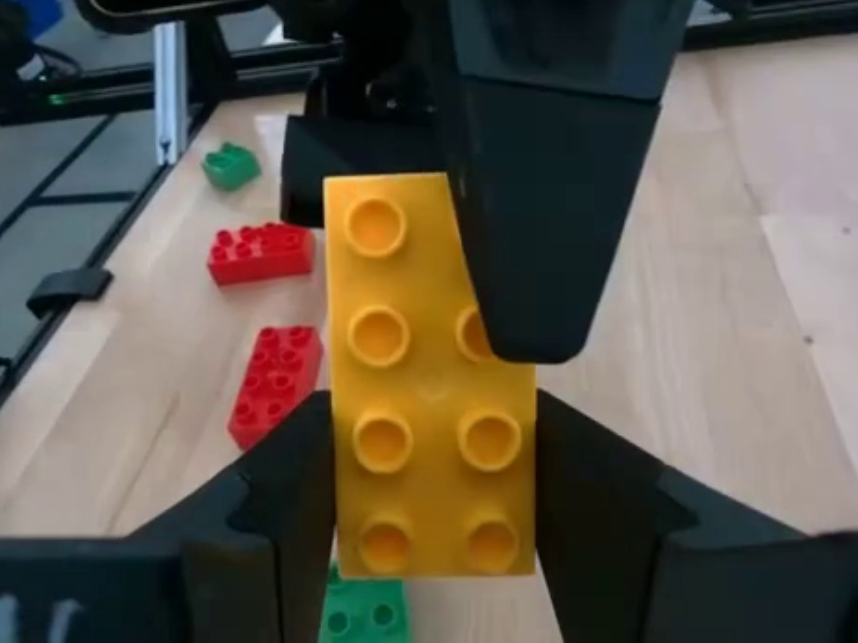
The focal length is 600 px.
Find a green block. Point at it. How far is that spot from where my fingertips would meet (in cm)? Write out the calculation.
Where the fingertips would meet: pixel (415, 415), depth: about 10.9 cm
Green block: pixel (232, 169), depth: about 45.5 cm
Forward = object depth - fingertip depth = 45.5 - 10.9 = 34.6 cm
Right of the fingertips: about -10.5 cm
Down from the fingertips: about -12.8 cm
Total distance = sqrt(forward^2 + right^2 + down^2) = sqrt(34.6^2 + (-10.5)^2 + (-12.8)^2) = 38.4 cm
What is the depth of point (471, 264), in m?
0.080
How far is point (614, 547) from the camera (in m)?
0.066
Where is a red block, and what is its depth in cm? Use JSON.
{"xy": [286, 356], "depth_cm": 30.0}
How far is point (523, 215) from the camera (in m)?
0.077
